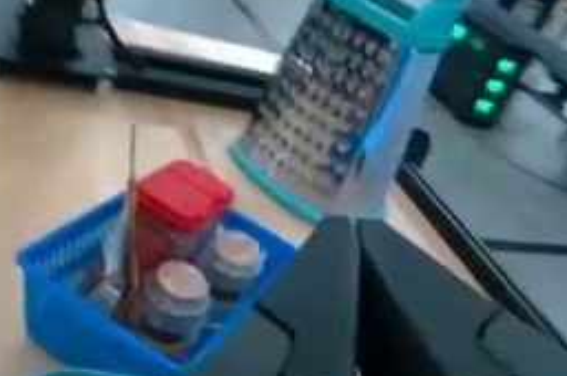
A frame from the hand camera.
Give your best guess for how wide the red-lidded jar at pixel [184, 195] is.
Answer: Approximately 0.052 m
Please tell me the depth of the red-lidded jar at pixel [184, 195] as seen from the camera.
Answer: Approximately 0.435 m
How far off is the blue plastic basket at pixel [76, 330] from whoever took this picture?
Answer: Approximately 0.377 m
